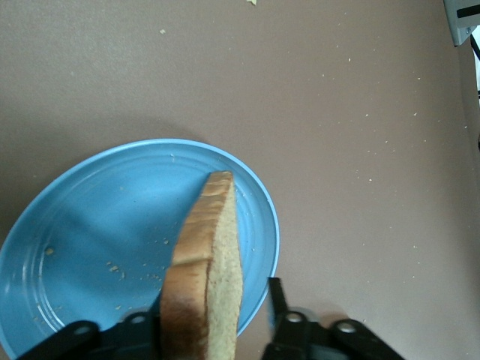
Centering the tool tip on the plate located at <97, 226> calls for a sideways translation of 87 millimetres left.
From the end effector fingertips to the bread located at <214, 240> it is 45 millimetres.
Only counting the approach direction, the plate located at <97, 226> is forward of the fingertip plane by 32 millimetres.
